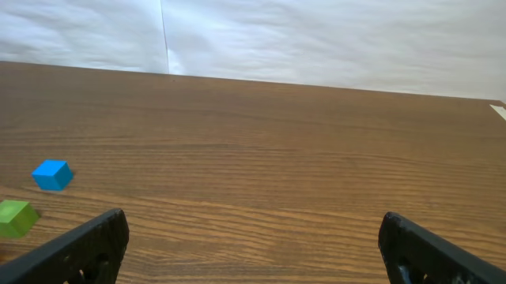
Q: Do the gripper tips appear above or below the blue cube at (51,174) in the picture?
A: In the picture, the gripper tips are below the blue cube at (51,174).
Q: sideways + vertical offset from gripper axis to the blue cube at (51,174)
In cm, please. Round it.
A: It's 24cm left and 10cm down.
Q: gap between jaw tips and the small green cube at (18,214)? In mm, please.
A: It's 289mm.
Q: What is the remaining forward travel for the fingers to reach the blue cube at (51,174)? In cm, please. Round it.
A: Still 17cm.
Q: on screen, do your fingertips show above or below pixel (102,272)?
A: The fingertips appear above pixel (102,272) in the camera image.
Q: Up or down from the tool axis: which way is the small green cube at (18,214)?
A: The gripper should go down.
